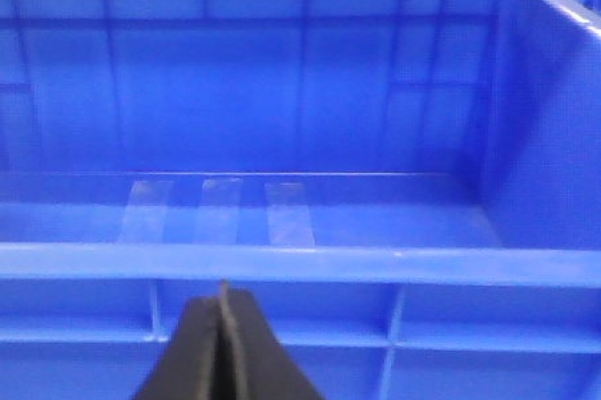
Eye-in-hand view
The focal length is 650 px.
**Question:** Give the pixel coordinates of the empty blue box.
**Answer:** (212,258)

